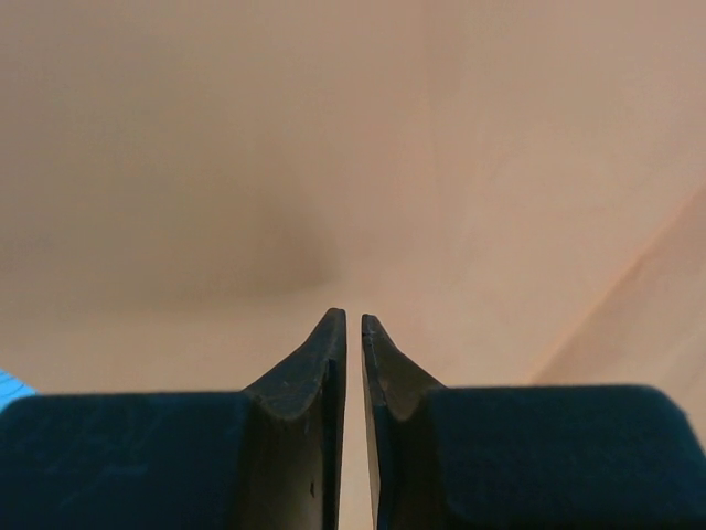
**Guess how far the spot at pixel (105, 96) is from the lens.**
14.7 centimeters

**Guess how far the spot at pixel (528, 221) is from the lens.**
19.3 centimeters

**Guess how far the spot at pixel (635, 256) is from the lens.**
21.0 centimeters

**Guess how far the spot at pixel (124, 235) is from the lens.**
15.5 centimeters

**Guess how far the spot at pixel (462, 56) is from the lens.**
17.5 centimeters

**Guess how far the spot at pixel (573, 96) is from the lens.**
18.9 centimeters

